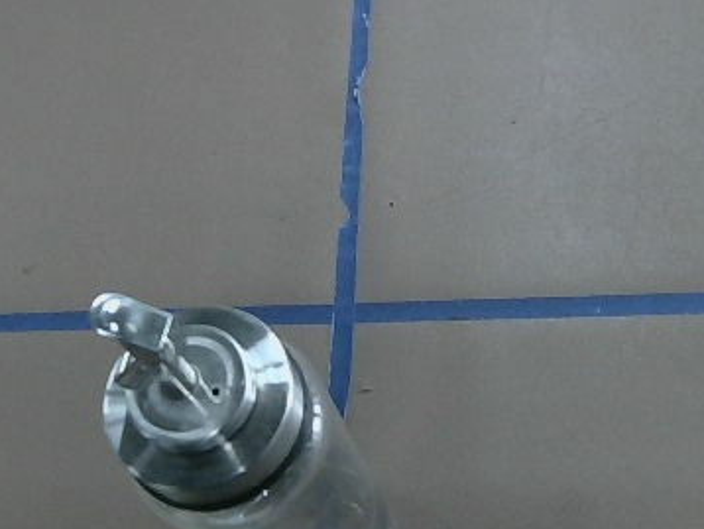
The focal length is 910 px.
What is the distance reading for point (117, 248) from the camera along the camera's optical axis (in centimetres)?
45.9

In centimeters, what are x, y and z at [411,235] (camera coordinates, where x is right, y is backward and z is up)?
(2.9, -43.6, 1.4)

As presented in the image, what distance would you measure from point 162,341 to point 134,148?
1.005 feet

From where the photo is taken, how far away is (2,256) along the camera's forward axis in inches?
18.43

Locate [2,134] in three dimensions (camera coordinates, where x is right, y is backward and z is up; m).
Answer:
(-0.196, -0.506, 0.073)

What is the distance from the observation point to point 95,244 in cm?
46.2

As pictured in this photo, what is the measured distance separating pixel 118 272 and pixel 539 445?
220 millimetres

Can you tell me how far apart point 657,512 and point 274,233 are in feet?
0.702

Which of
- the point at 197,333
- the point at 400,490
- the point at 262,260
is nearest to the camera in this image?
the point at 197,333

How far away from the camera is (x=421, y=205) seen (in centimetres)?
44.2

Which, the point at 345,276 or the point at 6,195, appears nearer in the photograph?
the point at 345,276

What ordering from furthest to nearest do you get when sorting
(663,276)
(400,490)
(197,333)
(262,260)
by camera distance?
(262,260)
(663,276)
(400,490)
(197,333)

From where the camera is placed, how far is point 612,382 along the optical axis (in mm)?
387

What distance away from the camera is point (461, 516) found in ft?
1.221

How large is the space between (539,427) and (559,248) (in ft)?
0.282

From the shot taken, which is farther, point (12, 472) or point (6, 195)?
point (6, 195)

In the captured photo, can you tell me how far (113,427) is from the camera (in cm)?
23.4

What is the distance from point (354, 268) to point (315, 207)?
0.041 meters

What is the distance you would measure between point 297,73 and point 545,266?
6.84 inches

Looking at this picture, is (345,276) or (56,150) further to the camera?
(56,150)

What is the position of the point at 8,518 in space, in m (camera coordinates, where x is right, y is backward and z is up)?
(-0.154, -0.402, -0.114)

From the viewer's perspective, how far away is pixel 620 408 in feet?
1.254

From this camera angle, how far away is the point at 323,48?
497mm
